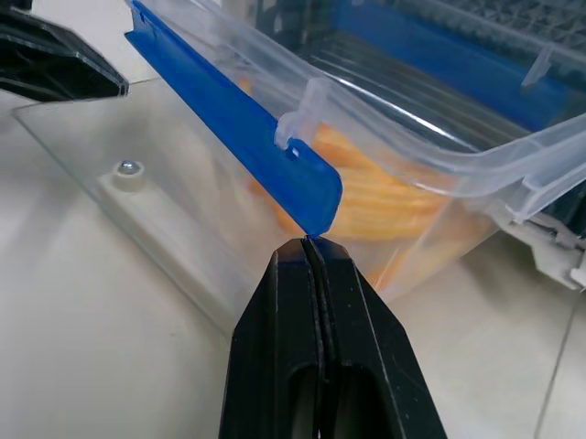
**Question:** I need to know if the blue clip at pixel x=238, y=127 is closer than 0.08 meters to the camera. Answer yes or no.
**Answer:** no

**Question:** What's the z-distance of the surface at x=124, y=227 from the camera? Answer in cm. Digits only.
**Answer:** 18.8

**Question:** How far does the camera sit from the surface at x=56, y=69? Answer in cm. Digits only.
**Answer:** 13.6

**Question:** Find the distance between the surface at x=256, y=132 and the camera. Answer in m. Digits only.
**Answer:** 0.111

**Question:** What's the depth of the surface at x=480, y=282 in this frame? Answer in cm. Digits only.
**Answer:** 19.9

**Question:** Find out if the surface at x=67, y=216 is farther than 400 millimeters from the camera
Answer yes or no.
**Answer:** no

